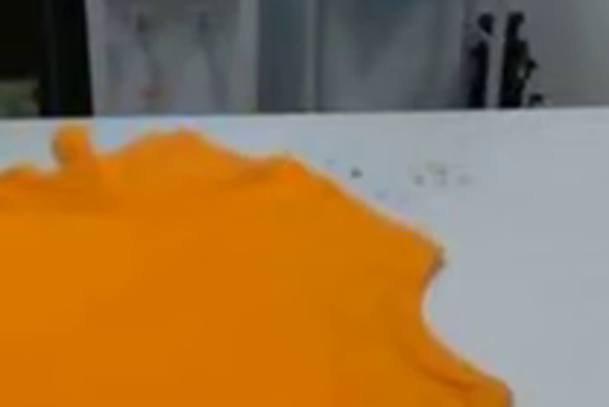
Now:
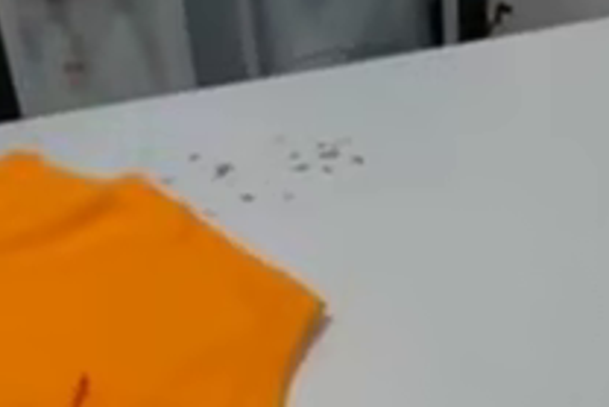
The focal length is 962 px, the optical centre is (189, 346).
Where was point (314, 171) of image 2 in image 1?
[428, 182]
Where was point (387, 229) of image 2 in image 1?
[490, 226]
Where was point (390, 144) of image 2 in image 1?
[485, 172]
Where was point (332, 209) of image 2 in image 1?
[445, 208]
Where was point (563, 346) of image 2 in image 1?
out of view
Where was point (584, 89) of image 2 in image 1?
out of view
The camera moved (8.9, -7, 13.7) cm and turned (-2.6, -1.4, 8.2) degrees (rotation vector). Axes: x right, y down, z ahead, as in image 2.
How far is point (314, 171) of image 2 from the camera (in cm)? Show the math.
Same point in image 1: (428, 182)
Lens distortion: small
With the camera's turn undone = (428, 182) rotated by (2.6, 1.4, -8.2) degrees = (426, 101)
Shift in x = 426 - 314 = 112 px
Pixels from centre = 426 - 189 = 237 px
Depth = (focal length * move right - pixels from centre * move ahead) / shift = (962 * 8.9 - 237 * 13.7) / 112 = (8561.8 - 3246.9) / 112 = 5314.9 / 112 = 47.5 cm
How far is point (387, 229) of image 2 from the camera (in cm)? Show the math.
Same point in image 1: (490, 226)
Lens distortion: small
With the camera's turn undone = (490, 226) rotated by (2.6, 1.4, -8.2) degrees = (495, 136)
Shift in x = 495 - 387 = 108 px
Pixels from centre = 495 - 189 = 306 px
Depth = (focal length * move right - pixels from centre * move ahead) / shift = (962 * 8.9 - 306 * 13.7) / 108 = (8561.8 - 4192.2) / 108 = 4369.6 / 108 = 40.5 cm
